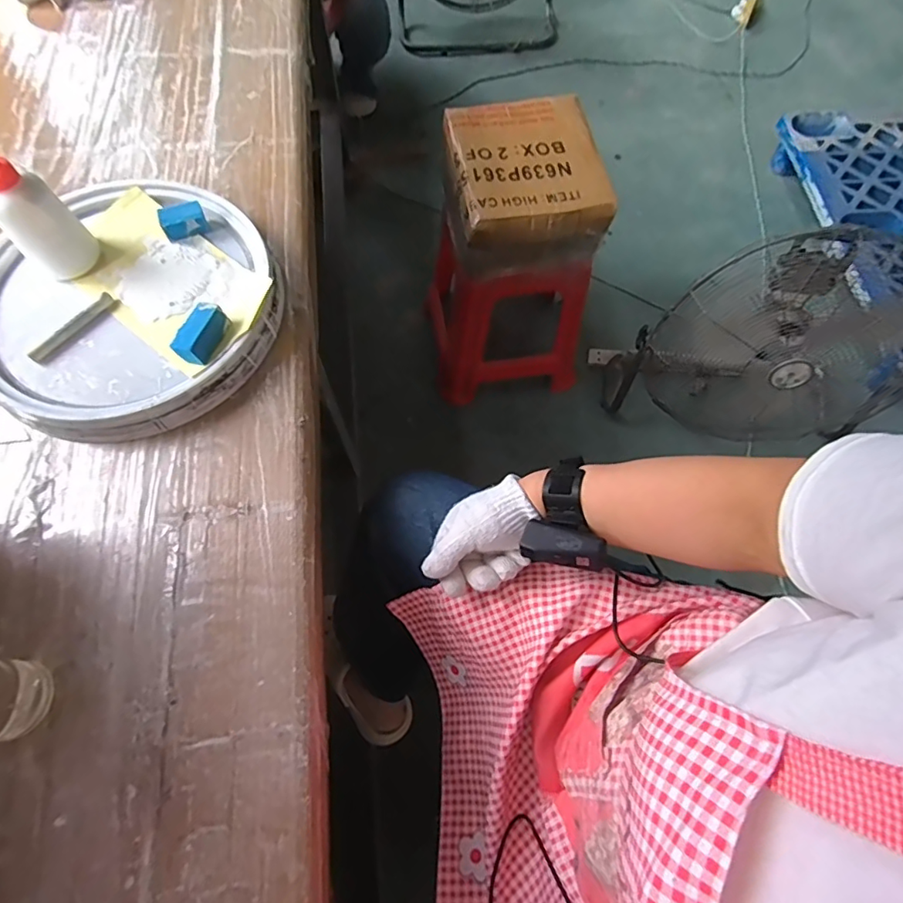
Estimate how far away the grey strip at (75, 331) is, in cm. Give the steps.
Endpoints: (32, 361), (113, 297)
Real size ≈ 10.1 cm
Size in pixels = √((113 − 32)² + (361 − 297)²) = 103 px
Focal length ≈ 530 px
Distance from the camera = focal length × real size ÷ size in pixels = 530 × 10.1 ÷ 103 = 52.0 cm
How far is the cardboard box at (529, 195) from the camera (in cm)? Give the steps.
Endpoints: (529, 99), (529, 268)
Real size ≈ 32.5 cm
Size in pixels = 268 − 99 = 169 px
Distance from the camera = focal length × real size ÷ size in pixels = 530 × 32.5 ÷ 169 = 101.9 cm
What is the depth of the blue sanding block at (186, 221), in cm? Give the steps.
Endpoints: (160, 227), (204, 215)
Real size ≈ 4.9 cm
Size in pixels = √((204 − 160)² + (227 − 215)²) = 46 px
Distance from the camera = focal length × real size ÷ size in pixels = 530 × 4.9 ÷ 46 = 56.5 cm
